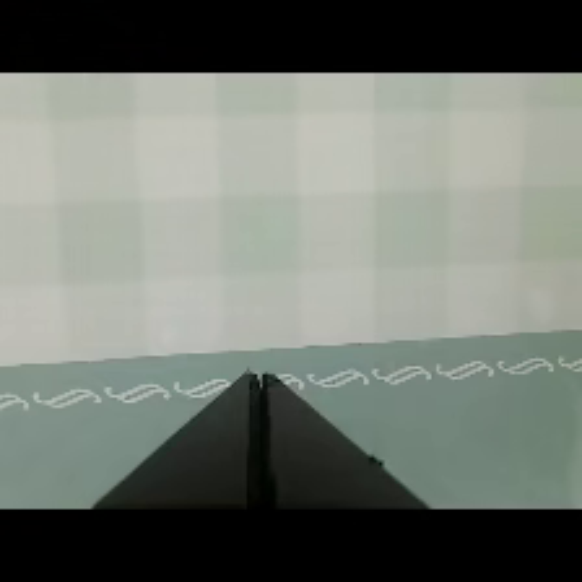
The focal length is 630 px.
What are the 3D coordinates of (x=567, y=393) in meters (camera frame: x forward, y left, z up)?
(0.344, -0.163, -0.051)

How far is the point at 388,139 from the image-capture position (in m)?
0.313

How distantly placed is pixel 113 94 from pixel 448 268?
0.189 metres

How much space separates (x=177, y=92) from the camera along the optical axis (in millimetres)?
300

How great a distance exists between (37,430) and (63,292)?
0.236 feet

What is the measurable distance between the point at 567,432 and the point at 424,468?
0.273ft

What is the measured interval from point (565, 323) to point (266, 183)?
0.178m

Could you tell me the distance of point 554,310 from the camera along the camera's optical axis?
0.336 meters

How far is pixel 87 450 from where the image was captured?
12.64 inches

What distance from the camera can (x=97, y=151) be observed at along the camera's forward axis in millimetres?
300

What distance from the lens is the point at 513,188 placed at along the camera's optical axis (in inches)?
12.74

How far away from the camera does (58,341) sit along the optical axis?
31.1cm

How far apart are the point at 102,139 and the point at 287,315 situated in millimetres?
125

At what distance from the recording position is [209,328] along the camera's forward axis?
318 millimetres

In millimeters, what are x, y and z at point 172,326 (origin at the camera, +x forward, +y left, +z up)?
(316, 50, -13)

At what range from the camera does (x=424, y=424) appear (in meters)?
0.338

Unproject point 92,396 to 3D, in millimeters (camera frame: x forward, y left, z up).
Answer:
(317, 91, -48)

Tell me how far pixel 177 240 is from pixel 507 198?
0.562 ft
